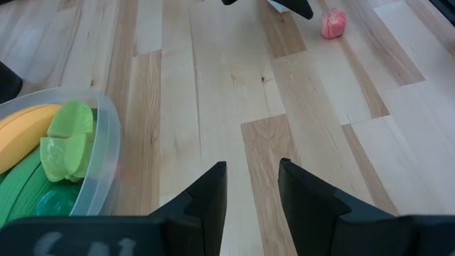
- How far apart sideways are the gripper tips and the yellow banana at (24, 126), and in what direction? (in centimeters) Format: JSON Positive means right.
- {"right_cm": -19.2}
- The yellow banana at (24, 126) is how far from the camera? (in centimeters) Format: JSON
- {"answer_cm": 20.2}
